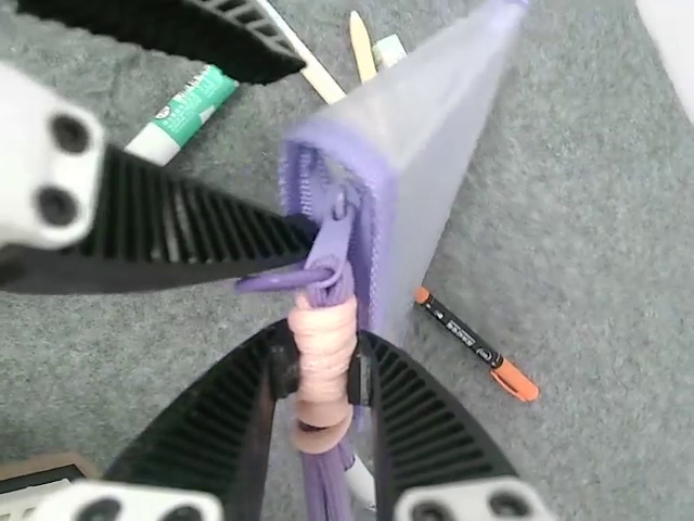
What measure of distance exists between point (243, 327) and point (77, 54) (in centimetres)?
17.1

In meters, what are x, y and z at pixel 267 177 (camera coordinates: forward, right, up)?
(0.293, -0.054, 0.050)

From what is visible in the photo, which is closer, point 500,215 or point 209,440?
point 209,440

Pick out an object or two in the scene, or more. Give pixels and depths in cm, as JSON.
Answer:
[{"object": "green-and-white stick", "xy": [179, 109], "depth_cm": 25.8}]

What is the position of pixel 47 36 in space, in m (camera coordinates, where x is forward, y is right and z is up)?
(0.253, -0.161, 0.117)

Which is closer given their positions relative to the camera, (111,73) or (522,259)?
(111,73)

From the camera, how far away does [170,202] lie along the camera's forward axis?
0.090m

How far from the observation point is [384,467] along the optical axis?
8.4 centimetres

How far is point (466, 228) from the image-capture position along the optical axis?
13.45 inches

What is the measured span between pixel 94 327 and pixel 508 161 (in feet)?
0.938

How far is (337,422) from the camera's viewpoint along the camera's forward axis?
11.6 centimetres

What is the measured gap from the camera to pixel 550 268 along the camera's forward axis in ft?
1.204

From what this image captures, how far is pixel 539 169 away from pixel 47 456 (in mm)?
359

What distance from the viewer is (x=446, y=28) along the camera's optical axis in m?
0.334

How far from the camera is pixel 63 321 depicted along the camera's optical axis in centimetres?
25.8

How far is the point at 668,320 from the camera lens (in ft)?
1.345

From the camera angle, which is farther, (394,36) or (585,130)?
(585,130)

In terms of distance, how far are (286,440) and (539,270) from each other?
21.5cm
